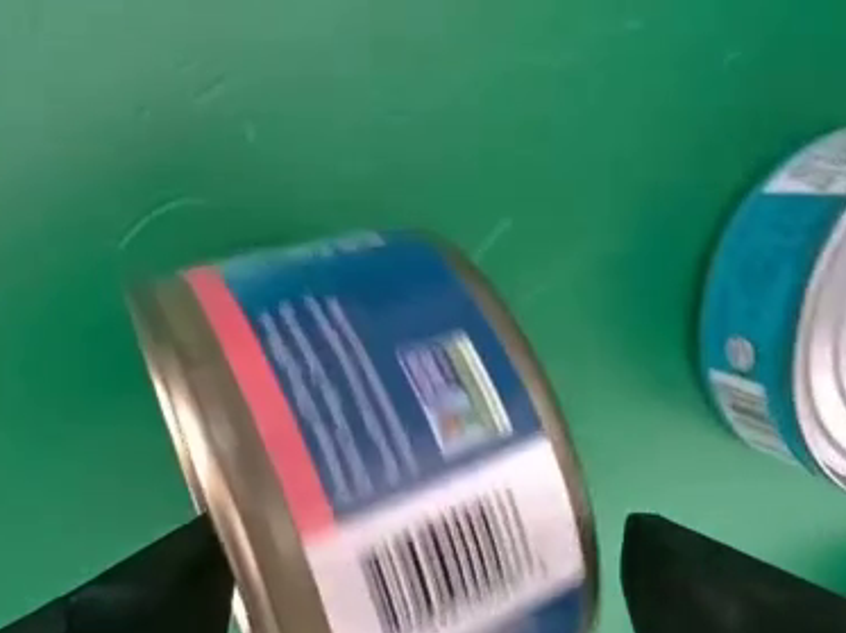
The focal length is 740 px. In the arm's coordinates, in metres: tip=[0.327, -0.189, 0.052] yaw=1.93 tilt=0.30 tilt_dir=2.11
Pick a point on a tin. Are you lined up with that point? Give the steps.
Tin: pixel (382, 470)
Spot straight below the gripper: (408, 540)
Error right in the picture ≈ -0.010 m
Error up in the picture ≈ 0.019 m
Picture right, in the arm's axes = (cos(yaw), sin(yaw)) = (cos(1.93), sin(1.93)) = (-0.352, 0.936)
Picture up, in the arm's axes = (-sin(yaw), cos(yaw)) = (-0.936, -0.352)
Move = error right × picture right + error up × picture up = -0.010 × (-0.352, 0.936) + 0.019 × (-0.936, -0.352) = (-0.014, -0.016) m
Target = tip + move = (0.327, -0.189) + (-0.014, -0.016) = (0.313, -0.205) m
Length of the move = √((-0.014)² + (-0.016)²) = 0.021 m
Lined up (within 0.02 m)? 0.021 ≥ 0.02, so no
